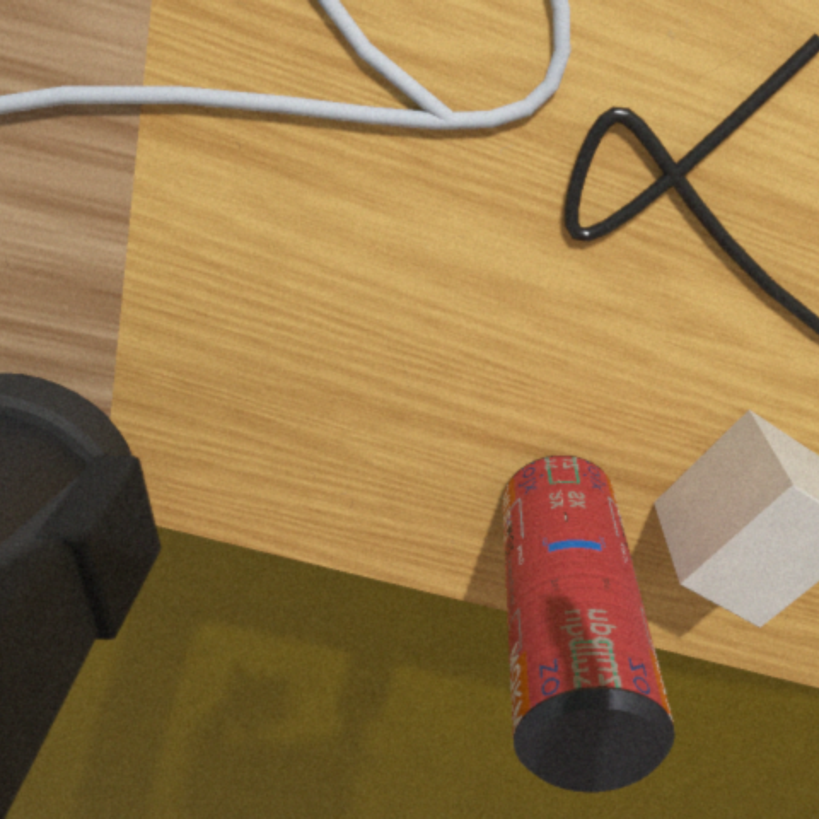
Input: What two moves in the plane normal to the approach direction would put the TCP in line with the box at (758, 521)? Give it in cm.
Output: 10.7 centimeters right and 11.9 centimeters down.
Input: How far left/right must the TCP travel to sit in line with the can? Give it in cm.
Output: My estimate is 3.0 centimeters right.
Input: would 30 centimeters of forward travel leave the gripper short of the box
True or false?
Output: false
Input: What depth does the camera see the can at? Give it in cm.
Output: I'd estimate 24.9 centimeters.
Input: From the fingertips, how far forward (along the gripper axis) is the point at (371, 5)? Give it in cm.
Output: 19.6 centimeters or so.
Input: please estimate depth for the point at (736, 638)
Give it in cm.
Output: It's about 40.8 centimeters away.
Input: Is the point at (461, 258) on the gripper's line, within 2 centimeters? True or false?
Output: false
Input: Tell me how to nudge the arm so it's aiming right at the point at (371, 5). Give it in cm.
Output: The move is 3.8 centimeters left and 5.7 centimeters up.
